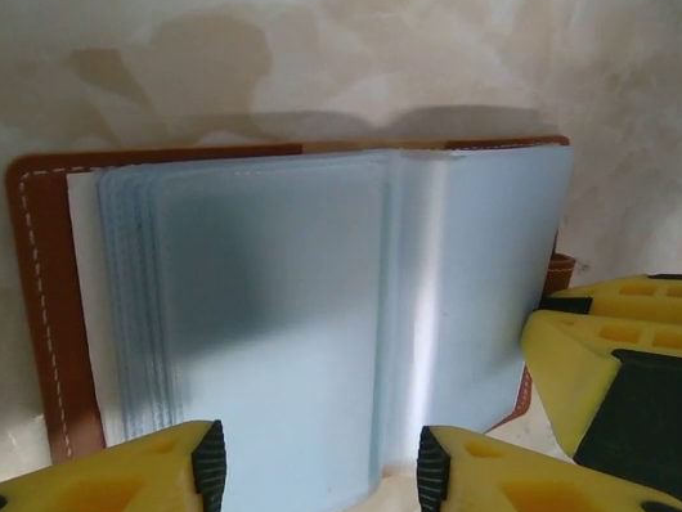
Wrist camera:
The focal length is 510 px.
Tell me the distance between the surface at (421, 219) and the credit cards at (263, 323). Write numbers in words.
Five centimetres

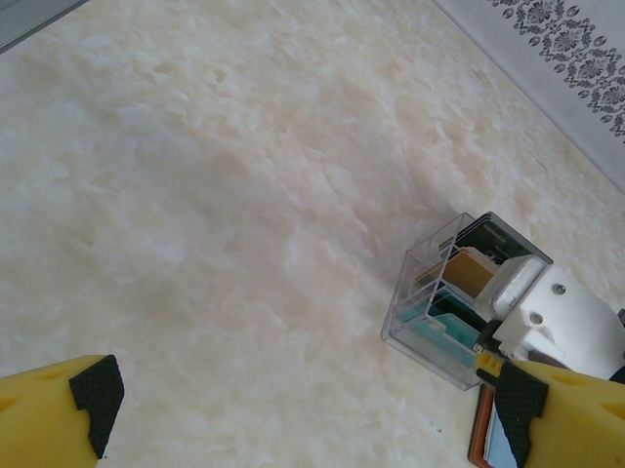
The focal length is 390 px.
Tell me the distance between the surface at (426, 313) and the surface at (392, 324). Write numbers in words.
Four centimetres

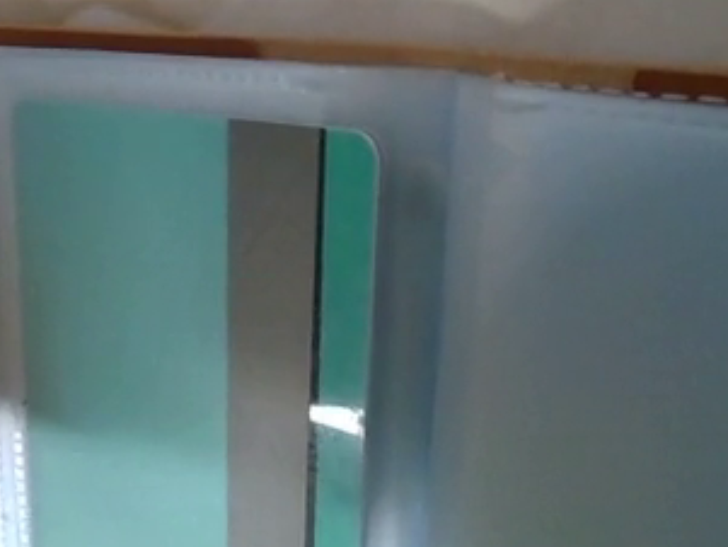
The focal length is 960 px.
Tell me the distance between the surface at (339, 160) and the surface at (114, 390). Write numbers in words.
Five centimetres

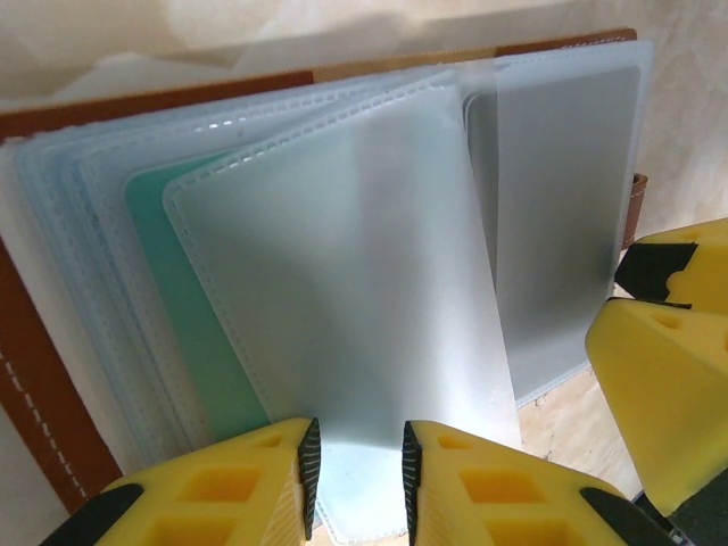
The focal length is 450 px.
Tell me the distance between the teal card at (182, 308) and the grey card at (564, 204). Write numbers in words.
Nine centimetres

